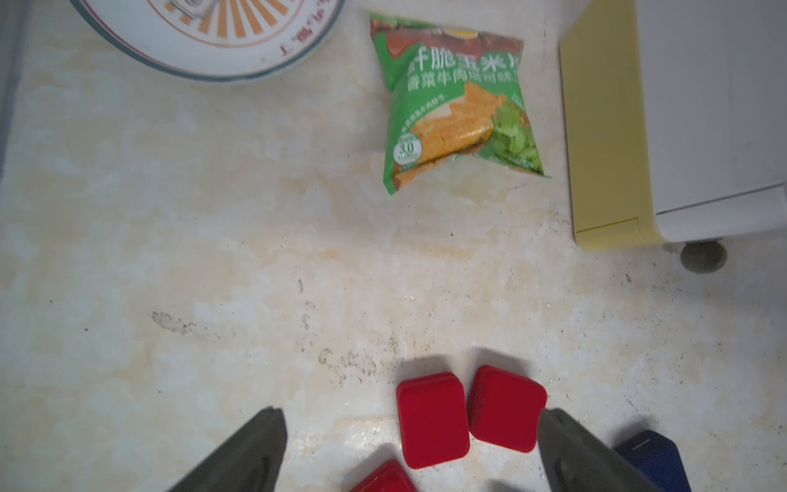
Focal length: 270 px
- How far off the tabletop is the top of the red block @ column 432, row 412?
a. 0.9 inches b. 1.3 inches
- a
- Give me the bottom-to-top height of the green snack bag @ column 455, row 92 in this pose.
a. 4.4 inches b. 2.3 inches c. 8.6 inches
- b
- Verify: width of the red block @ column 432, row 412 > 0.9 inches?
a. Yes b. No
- a
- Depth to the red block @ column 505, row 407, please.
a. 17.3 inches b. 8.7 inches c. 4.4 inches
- b
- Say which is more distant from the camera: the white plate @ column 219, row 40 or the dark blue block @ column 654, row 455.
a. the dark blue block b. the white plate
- a
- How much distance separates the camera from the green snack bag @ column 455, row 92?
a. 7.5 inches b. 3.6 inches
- a
